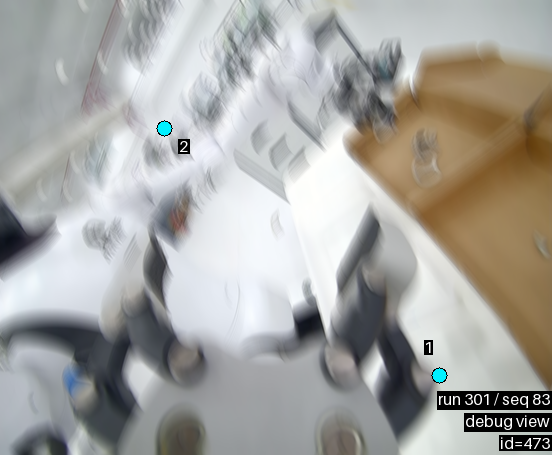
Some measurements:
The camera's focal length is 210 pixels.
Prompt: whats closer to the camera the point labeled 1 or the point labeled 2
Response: point labeled 1

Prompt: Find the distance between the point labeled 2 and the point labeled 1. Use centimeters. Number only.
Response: 674

